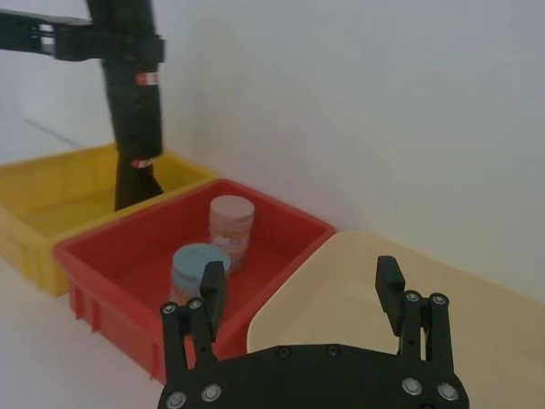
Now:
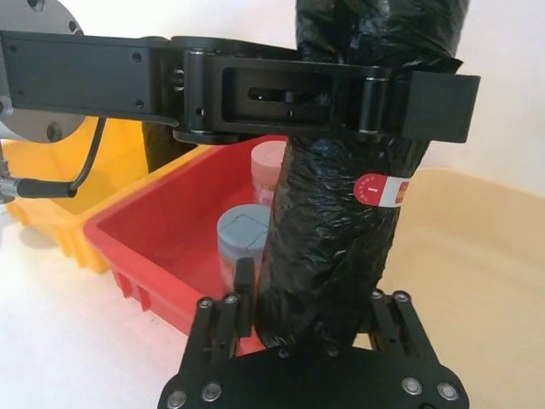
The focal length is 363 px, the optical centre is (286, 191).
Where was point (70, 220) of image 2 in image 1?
[40, 240]
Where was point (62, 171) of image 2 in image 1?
[33, 200]
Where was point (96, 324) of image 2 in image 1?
[46, 342]
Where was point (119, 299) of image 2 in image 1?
[71, 320]
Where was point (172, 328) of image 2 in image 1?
[117, 350]
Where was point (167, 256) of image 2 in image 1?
[122, 287]
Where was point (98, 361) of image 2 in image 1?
[42, 375]
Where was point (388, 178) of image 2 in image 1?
moved
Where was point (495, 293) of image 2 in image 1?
hidden
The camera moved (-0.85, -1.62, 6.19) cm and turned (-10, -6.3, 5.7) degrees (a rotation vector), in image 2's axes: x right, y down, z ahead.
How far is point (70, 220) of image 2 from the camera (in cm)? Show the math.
Same point in image 1: (40, 240)
Lens distortion: small
With the camera's turn undone = (40, 240) rotated by (10, 6.3, -5.7) degrees = (100, 196)
Shift in x = 100 - 70 = 30 px
Pixels from centre = 100 - 286 = -186 px
Depth = (focal length * move right - pixels from centre * move ahead) / shift = (363 * (-0.85) - (-186) * 6.19) / 30 = (-308.55 - (-1151.34)) / 30 = 842.79 / 30 = 28.1 cm
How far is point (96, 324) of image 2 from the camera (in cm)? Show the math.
Same point in image 1: (46, 342)
Lens distortion: small
With the camera's turn undone = (46, 342) rotated by (10, 6.3, -5.7) degrees = (122, 284)
Shift in y = 284 - 324 = -40 px
Pixels from centre = 284 - 191 = 93 px
Depth = (focal length * move down - pixels from centre * move ahead) / shift = (363 * (-1.62) - 93 * 6.19) / (-40) = (-588.06 - 575.67) / (-40) = -1163.73 / (-40) = 29.1 cm
